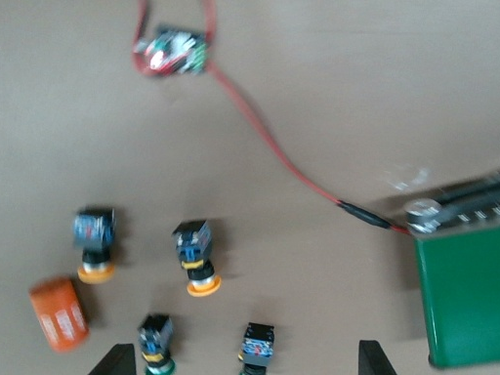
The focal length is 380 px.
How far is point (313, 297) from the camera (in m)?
0.444
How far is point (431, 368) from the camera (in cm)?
46.9
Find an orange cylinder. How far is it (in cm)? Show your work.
Position in the image: (54, 300)
Opposite edges: (47, 280), (73, 348)
Apparent size = sqrt((73 - 47)**2 + (348 - 280)**2) = 73 px
Real size ~ 8.9 cm
Depth = focal length * real size / apparent size = 380 * 8.9 / 73 = 46.3 cm
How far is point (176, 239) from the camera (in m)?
0.396
